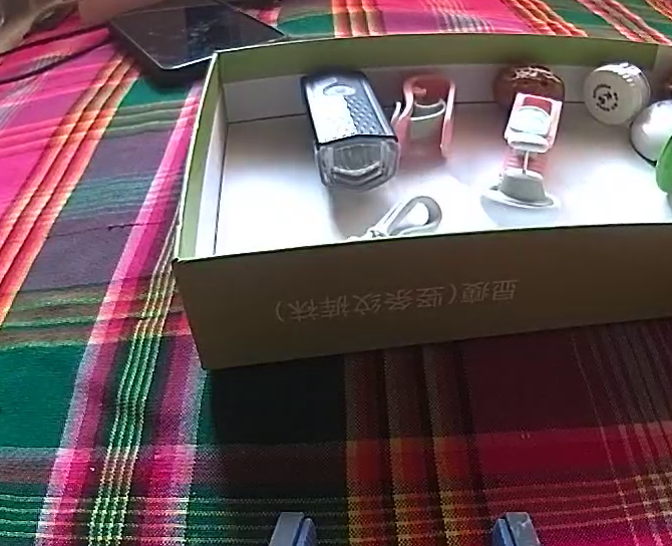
### Which has the larger distance to the camera, point column 527, row 68 or point column 436, row 449? Answer in JSON.
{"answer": "point column 527, row 68"}

### ok so point column 445, row 414 and point column 428, row 142, which one is further away from the camera in this shot
Answer in JSON.
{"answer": "point column 428, row 142"}

### Estimate the distance from the camera to point column 315, row 189. Report lengths in centimeters. Answer in JSON.
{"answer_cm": 21.8}

### Roughly how far is point column 445, row 414 from point column 415, row 132 in the actual scene, in centimeters? Answer in JSON.
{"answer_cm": 12.2}

### Estimate the distance from the camera to point column 372, row 61. Report lengths in centimeters. Answer in JSON.
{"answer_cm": 25.4}

### What depth does the camera see point column 415, row 132 at, in centimeters? Answer in JSON.
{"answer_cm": 23.0}

